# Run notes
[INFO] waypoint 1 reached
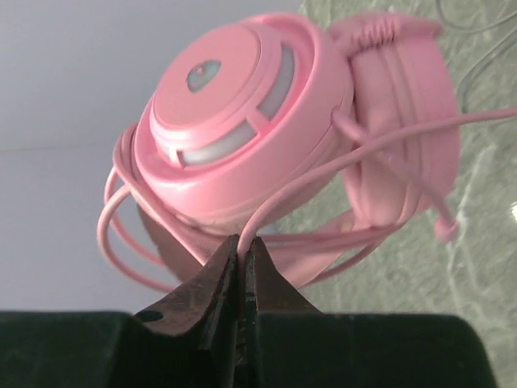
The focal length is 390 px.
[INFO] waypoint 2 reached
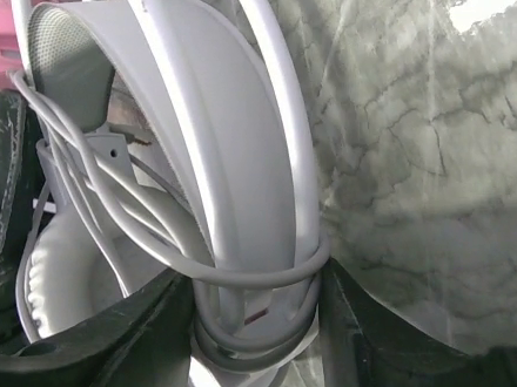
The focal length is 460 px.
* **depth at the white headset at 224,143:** 0.122 metres
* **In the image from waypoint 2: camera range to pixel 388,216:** 0.122 metres
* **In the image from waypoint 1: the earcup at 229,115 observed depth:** 0.139 metres
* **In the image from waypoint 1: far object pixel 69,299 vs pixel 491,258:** Pixel 69,299
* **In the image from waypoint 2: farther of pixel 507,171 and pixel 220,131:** Pixel 220,131
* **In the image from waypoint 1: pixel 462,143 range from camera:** 0.431 metres
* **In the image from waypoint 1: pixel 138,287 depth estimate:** 0.676 metres
